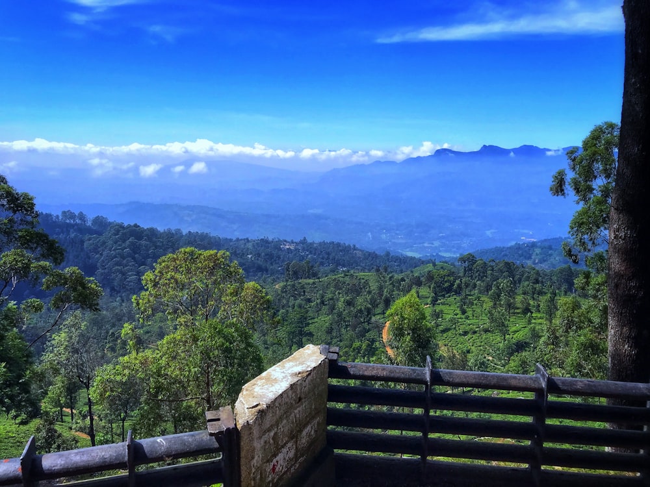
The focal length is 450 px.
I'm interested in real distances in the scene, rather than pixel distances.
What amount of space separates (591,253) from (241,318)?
12.1m

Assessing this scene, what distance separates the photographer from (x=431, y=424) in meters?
4.09

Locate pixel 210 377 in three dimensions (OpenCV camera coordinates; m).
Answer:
(-3.16, 3.70, 12.50)

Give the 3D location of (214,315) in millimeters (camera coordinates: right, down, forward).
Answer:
(-4872, 3158, 19922)

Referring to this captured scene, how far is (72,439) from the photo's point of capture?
67.8 ft

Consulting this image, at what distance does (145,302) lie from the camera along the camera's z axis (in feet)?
48.3

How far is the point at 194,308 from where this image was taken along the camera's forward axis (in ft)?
50.6

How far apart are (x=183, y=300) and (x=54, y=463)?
13.2 metres

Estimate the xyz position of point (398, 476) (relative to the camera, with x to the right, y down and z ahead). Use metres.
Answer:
(0.68, 2.14, 4.16)

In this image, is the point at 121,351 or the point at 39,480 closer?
the point at 39,480

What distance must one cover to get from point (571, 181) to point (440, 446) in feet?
46.6

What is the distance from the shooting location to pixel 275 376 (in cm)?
359

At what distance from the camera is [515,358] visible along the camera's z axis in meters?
35.0

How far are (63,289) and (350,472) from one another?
46.4ft

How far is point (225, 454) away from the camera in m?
2.96

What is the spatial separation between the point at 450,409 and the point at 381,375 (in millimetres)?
700

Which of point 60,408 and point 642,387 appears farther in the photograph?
point 60,408

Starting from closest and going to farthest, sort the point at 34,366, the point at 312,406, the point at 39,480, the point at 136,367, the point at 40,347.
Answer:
the point at 39,480 → the point at 312,406 → the point at 136,367 → the point at 34,366 → the point at 40,347

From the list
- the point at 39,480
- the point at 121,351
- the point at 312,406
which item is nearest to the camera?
the point at 39,480

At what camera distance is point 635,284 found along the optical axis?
4.71 metres

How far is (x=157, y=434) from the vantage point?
1386 cm

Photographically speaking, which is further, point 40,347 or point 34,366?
point 40,347

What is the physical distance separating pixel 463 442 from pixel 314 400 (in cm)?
145
